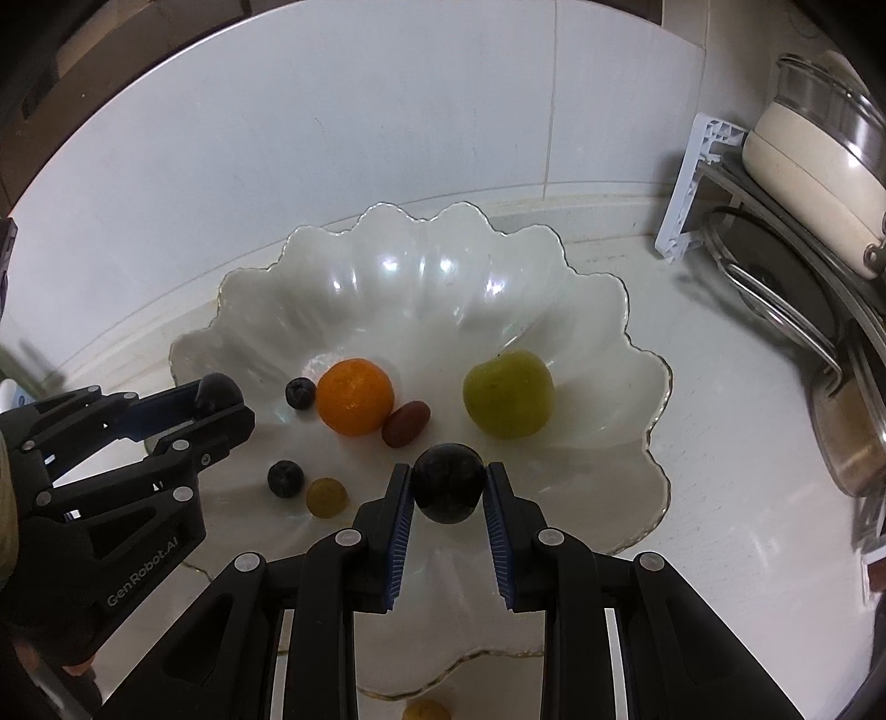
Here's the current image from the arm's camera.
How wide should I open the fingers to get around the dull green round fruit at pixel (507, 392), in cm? 5
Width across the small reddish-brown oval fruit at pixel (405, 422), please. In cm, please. 2
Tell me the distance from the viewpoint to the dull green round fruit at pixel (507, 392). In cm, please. 17
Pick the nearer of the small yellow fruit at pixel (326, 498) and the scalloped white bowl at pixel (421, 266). small yellow fruit
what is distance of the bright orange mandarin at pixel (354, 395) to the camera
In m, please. 0.18
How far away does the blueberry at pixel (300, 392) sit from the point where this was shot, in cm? 21
